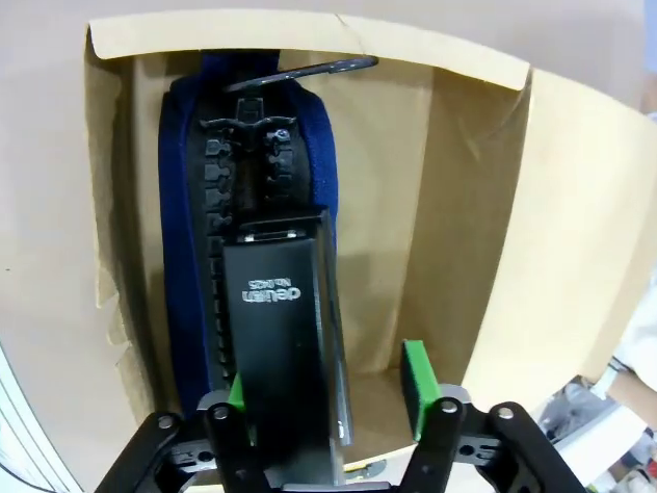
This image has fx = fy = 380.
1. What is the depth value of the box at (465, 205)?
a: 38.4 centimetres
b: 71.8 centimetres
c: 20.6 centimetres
c: 20.6 centimetres
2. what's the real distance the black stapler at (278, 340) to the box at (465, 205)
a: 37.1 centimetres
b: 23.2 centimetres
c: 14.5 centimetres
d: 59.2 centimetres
c: 14.5 centimetres
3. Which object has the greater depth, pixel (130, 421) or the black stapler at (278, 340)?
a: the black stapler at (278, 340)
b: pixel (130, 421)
b: pixel (130, 421)
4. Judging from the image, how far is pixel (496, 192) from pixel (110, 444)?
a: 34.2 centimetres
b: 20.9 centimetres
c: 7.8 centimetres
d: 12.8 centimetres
a: 34.2 centimetres
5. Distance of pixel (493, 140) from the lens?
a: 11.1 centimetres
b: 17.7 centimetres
b: 17.7 centimetres
